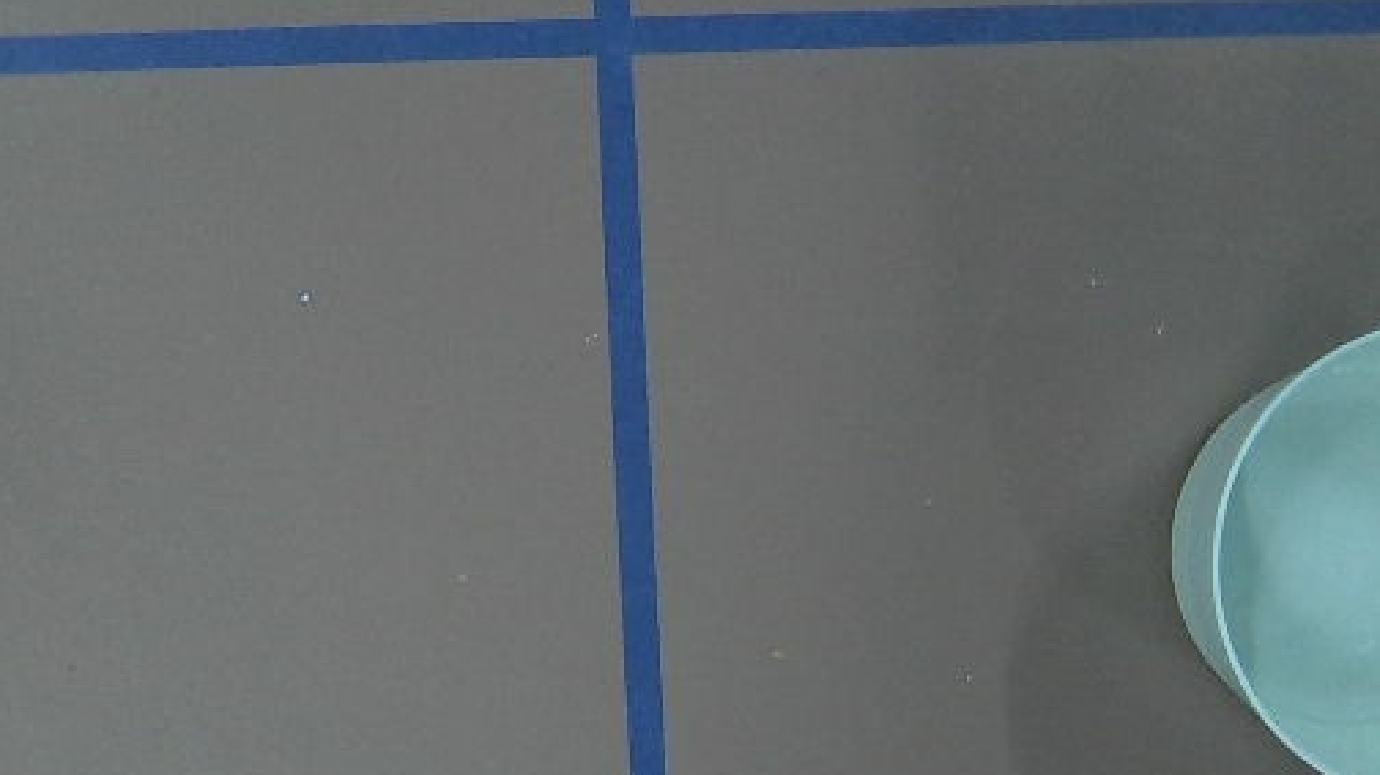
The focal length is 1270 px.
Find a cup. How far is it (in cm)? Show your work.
Position in the image: (1329, 499)
Edge pixels: (1325, 357), (1325, 773)
Size in the image = 773 - 357 = 416 px
Real size ~ 11.3 cm
Distance = focal length * real size / size in the image = 1270 * 11.3 / 416 = 34.5 cm
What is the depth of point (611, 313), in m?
0.349
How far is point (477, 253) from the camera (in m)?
0.347
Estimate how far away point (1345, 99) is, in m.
0.357
